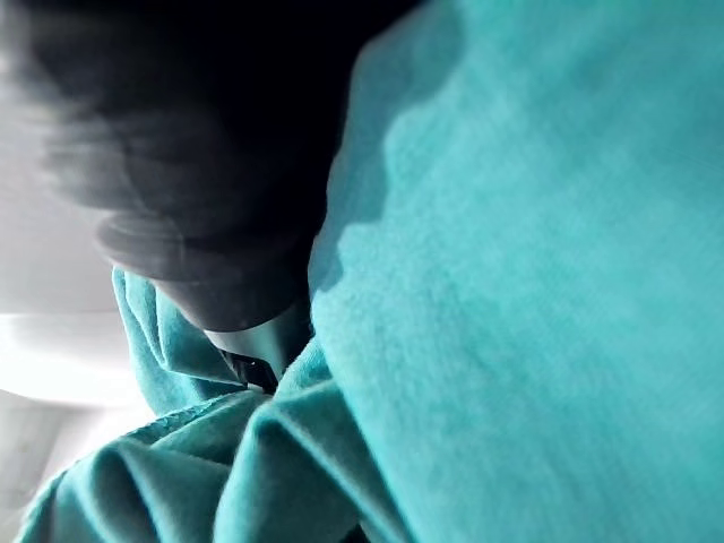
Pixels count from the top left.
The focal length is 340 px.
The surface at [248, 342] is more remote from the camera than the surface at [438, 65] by 30 millimetres.
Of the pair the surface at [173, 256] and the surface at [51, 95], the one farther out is the surface at [173, 256].
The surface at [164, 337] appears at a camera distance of 100 millimetres.
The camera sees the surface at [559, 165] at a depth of 43 millimetres.
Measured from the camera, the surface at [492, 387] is 46 millimetres away.
